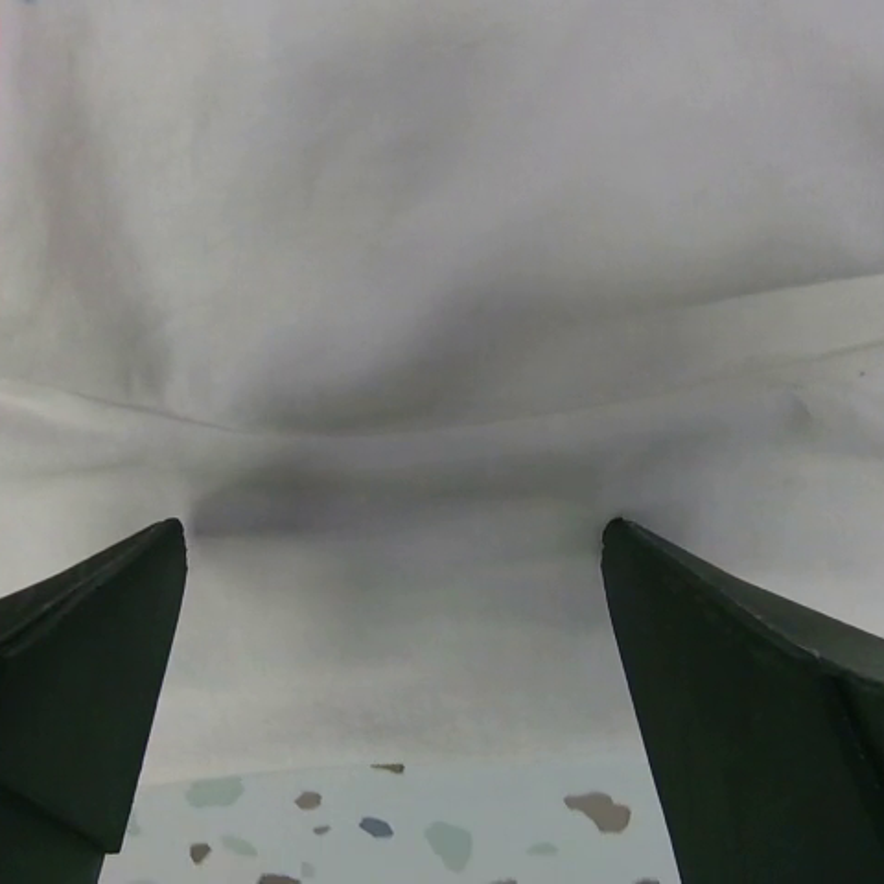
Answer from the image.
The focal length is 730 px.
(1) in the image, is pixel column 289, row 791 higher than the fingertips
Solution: no
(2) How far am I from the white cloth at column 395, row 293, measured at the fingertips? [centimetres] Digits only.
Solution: 5.0
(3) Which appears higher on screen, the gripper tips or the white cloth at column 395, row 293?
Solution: the white cloth at column 395, row 293
